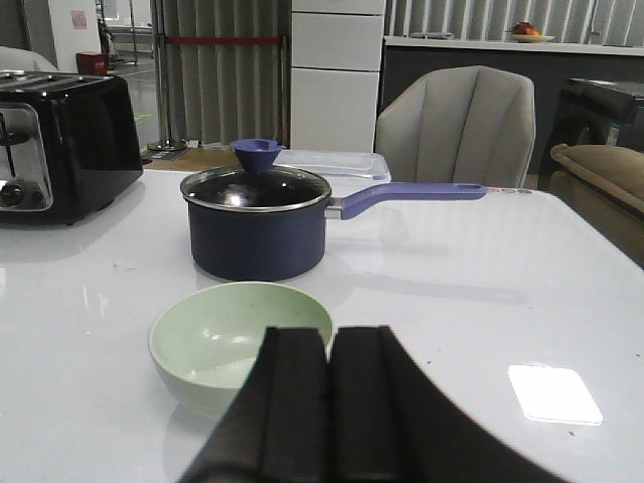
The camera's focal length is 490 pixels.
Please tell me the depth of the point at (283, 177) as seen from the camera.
I'd say 60.6 centimeters.
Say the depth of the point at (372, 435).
It's about 8.2 centimeters away.
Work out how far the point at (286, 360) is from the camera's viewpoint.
9.9 centimeters.
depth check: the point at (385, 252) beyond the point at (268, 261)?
Yes
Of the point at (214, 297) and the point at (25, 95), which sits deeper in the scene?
The point at (25, 95) is the farther one.
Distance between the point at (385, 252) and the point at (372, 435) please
Somewhere around 55.7 centimeters.
